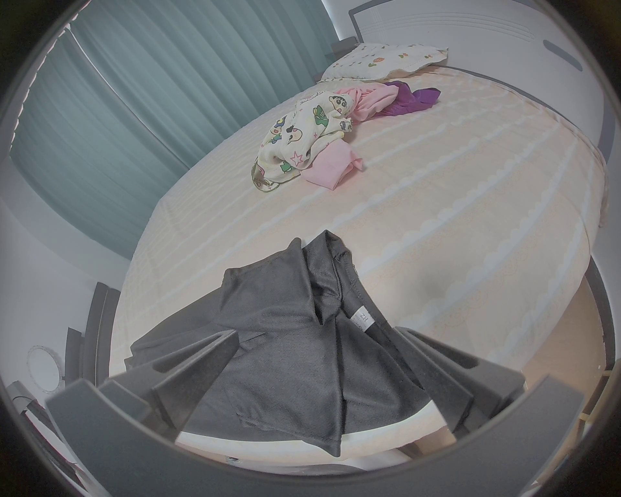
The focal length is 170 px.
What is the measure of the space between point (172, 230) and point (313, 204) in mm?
557

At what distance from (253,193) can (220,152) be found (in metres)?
0.693

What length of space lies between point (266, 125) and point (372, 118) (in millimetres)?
546

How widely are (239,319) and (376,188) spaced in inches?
10.41

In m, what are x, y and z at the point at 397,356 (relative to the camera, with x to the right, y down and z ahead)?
(0.077, 0.095, 0.123)

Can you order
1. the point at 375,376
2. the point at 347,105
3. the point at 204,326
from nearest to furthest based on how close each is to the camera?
the point at 375,376, the point at 204,326, the point at 347,105

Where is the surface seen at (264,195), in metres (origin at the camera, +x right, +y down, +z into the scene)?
(-0.096, -0.112, 0.337)

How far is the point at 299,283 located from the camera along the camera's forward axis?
0.184 m

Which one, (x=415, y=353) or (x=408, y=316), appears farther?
(x=408, y=316)

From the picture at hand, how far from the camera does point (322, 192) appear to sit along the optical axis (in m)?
0.269

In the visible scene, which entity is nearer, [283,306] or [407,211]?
[283,306]

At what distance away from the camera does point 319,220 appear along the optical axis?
24.3 cm

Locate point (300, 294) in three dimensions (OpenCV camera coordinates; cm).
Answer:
(-1.0, 4.8, 17.4)

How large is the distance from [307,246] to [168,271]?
0.423m

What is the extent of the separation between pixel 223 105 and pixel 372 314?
1626 mm

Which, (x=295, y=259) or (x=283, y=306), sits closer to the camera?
(x=283, y=306)

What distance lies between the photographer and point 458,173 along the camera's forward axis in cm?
18.3

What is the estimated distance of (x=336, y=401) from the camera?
114 millimetres

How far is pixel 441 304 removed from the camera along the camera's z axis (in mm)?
131

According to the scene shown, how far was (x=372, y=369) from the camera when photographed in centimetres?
12.2

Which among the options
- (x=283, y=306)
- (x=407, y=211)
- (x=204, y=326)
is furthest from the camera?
(x=204, y=326)

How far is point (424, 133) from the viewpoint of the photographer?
248mm

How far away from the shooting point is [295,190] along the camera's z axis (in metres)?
0.302
